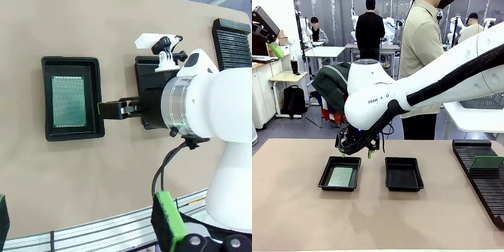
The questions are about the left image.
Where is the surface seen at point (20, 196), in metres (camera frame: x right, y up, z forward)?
(-0.230, -0.161, 0.565)

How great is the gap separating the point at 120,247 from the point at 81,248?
13.0cm

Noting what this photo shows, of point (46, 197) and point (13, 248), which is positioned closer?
point (46, 197)

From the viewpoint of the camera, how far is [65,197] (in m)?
0.61

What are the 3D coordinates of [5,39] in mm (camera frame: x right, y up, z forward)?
(-271, 199, 562)

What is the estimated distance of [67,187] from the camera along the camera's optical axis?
616 millimetres

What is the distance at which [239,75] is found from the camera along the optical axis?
29.0 cm

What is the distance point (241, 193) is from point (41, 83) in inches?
18.76

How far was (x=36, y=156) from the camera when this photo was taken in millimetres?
587

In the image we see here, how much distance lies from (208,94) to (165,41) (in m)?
0.14

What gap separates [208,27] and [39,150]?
672 mm

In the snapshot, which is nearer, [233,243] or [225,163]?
[233,243]

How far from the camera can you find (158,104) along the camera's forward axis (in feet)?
1.31

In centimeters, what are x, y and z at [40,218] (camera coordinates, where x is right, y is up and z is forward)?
(-19.0, -21.5, 58.3)

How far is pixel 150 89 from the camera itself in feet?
1.41

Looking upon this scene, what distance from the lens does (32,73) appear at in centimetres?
59.0

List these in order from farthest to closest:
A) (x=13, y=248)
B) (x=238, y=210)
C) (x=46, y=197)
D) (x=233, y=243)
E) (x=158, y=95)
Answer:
(x=13, y=248)
(x=46, y=197)
(x=158, y=95)
(x=238, y=210)
(x=233, y=243)

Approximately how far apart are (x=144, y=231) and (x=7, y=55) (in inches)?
26.72

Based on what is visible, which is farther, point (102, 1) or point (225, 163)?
point (102, 1)

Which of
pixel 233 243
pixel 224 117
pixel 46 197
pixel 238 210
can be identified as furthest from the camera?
pixel 46 197

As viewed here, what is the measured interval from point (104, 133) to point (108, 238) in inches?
14.68

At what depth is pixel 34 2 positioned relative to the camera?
59.8 centimetres

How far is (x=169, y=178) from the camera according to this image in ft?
2.47
